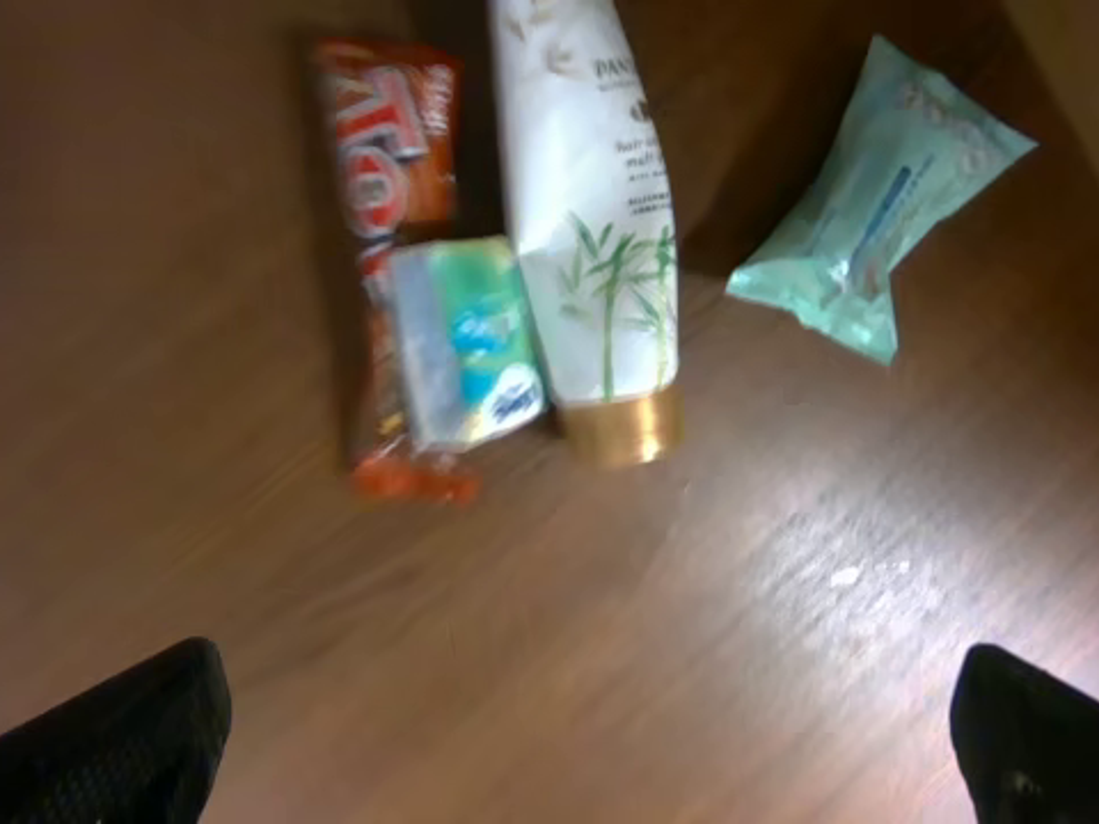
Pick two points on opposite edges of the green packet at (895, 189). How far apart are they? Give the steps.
Actual size ≈ 11.6 cm
Edges: (812, 329), (956, 87)
Size in pixels = √((956 - 812)² + (329 - 87)²) = 282 px
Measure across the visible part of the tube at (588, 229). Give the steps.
Actual size ≈ 5.9 cm
Edges: (511, 236), (670, 222)
Size in pixels = √((670 - 511)² + (236 - 222)²) = 160 px
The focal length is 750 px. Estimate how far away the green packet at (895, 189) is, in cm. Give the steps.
Depth = focal length × actual size / size in pixels = 750 × 11.6 / 282 = 30.9 cm
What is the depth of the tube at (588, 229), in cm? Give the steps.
Depth = focal length × actual size / size in pixels = 750 × 5.9 / 160 = 27.7 cm
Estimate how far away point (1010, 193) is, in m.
0.356
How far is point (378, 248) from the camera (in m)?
0.253
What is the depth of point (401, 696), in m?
0.320
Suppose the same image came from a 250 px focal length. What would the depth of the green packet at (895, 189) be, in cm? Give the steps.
Depth = focal length × actual size / size in pixels = 250 × 11.6 / 282 = 10.3 cm
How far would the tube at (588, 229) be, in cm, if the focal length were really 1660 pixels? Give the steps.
Depth = focal length × actual size / size in pixels = 1660 × 5.9 / 160 = 61.2 cm
